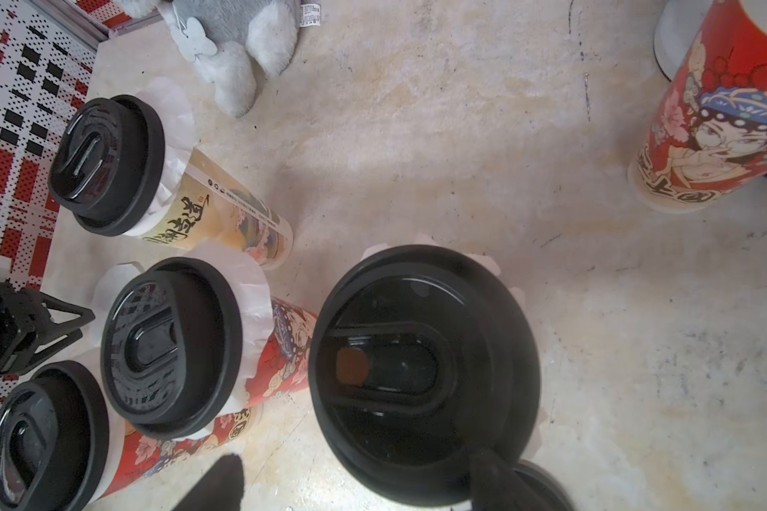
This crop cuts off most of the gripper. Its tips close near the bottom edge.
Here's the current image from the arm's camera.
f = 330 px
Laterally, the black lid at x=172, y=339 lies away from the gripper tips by 9 centimeters left.
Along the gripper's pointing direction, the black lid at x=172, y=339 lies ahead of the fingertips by 8 centimeters.
